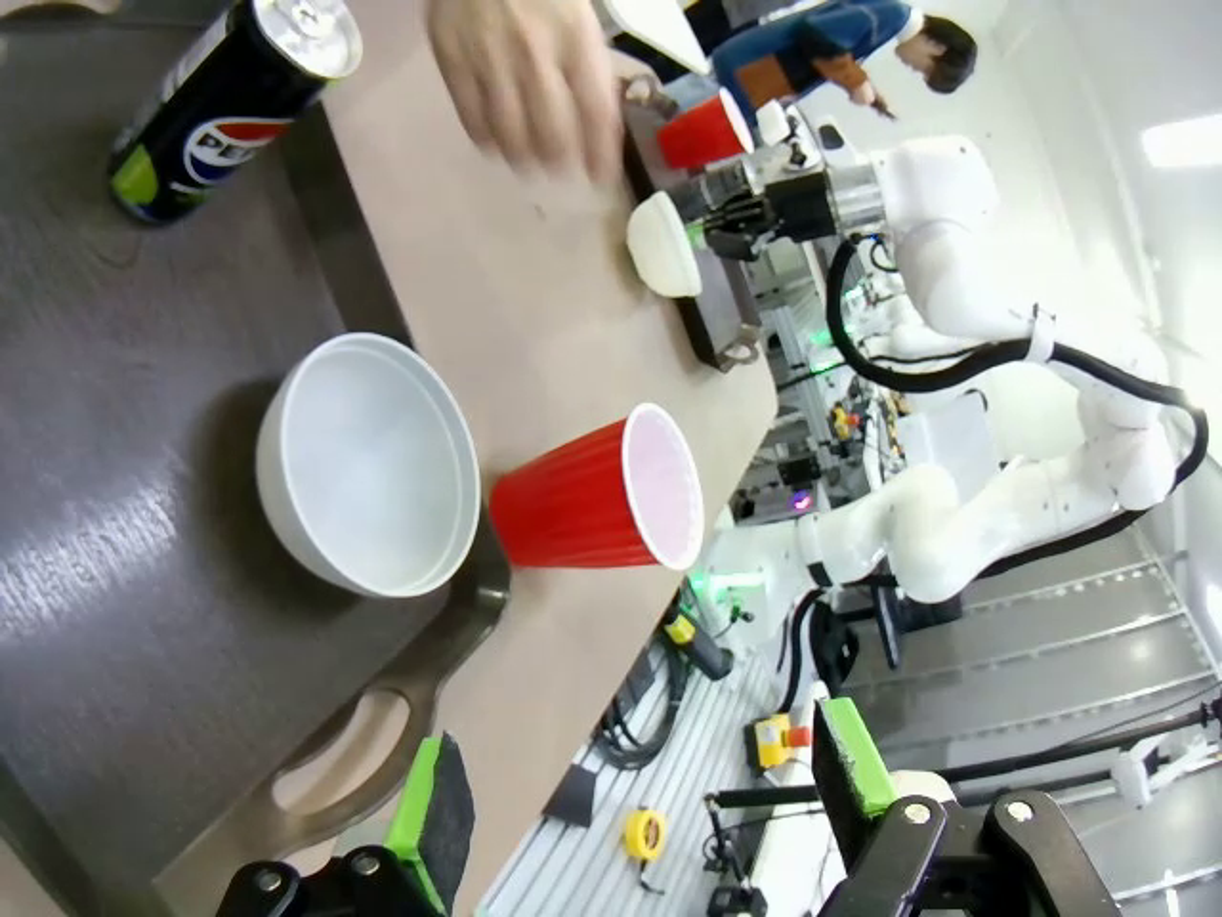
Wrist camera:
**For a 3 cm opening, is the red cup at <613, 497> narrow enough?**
no

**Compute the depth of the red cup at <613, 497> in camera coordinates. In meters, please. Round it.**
about 0.36 m

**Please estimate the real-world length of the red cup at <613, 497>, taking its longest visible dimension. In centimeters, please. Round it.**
about 13 cm

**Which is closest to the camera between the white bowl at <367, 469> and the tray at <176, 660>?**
the tray

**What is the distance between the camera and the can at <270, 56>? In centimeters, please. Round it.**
about 18 cm

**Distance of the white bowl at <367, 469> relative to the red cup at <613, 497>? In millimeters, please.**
about 125 mm

